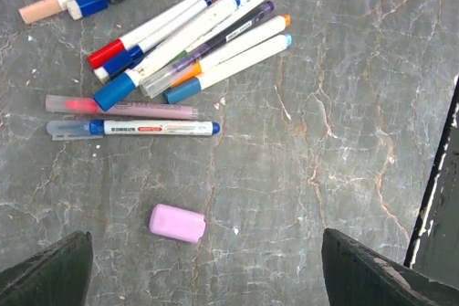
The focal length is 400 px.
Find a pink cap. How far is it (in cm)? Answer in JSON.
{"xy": [176, 223], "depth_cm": 30.5}
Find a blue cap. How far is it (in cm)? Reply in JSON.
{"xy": [189, 88], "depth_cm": 32.2}
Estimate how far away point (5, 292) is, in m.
0.089
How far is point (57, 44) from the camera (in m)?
0.313
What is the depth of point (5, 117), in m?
0.304
